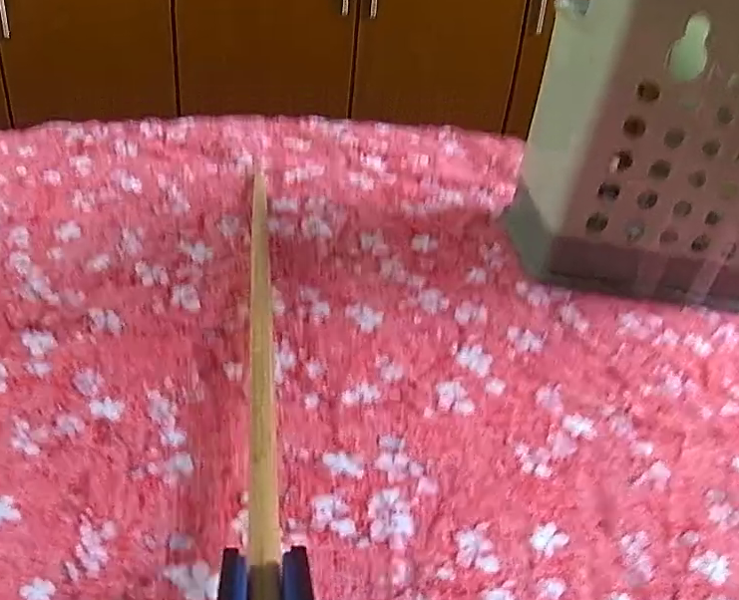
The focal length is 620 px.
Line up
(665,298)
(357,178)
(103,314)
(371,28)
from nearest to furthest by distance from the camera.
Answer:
(103,314)
(665,298)
(357,178)
(371,28)

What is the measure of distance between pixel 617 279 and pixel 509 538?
138 millimetres

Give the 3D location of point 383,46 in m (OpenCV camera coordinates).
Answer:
(0.048, -0.566, 1.284)

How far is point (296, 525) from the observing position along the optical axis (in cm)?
14.4

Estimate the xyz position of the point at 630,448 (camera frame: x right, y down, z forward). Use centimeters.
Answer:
(8.6, 4.4, 18.2)

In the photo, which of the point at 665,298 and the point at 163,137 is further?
the point at 163,137

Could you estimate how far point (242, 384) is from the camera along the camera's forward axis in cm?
17.9

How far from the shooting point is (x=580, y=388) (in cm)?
20.0

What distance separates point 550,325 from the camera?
8.83 inches

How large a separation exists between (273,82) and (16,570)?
1296mm

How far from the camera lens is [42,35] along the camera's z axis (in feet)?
3.549

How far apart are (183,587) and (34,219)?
18.2 cm

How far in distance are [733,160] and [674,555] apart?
0.151 m

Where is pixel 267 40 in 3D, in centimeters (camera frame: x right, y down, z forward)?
(-19.3, -56.5, 122.3)

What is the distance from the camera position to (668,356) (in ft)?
0.737

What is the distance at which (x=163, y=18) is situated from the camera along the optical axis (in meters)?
1.136

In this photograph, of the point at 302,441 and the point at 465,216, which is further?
the point at 465,216

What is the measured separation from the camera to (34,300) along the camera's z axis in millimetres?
196

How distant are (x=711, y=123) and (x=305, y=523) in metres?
0.200

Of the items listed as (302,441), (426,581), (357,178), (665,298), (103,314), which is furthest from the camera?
(357,178)

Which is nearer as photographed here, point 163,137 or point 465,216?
point 465,216

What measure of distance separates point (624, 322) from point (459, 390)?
9.2cm

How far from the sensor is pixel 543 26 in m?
1.299
